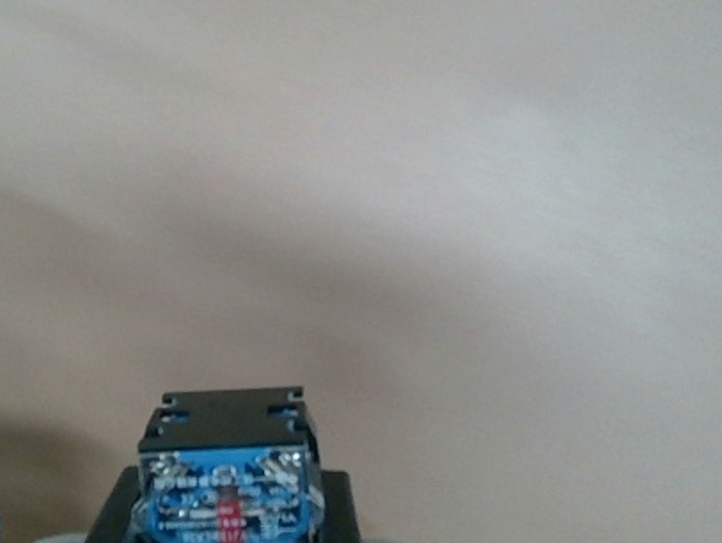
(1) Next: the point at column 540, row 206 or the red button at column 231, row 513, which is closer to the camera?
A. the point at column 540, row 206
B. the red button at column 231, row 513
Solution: B.
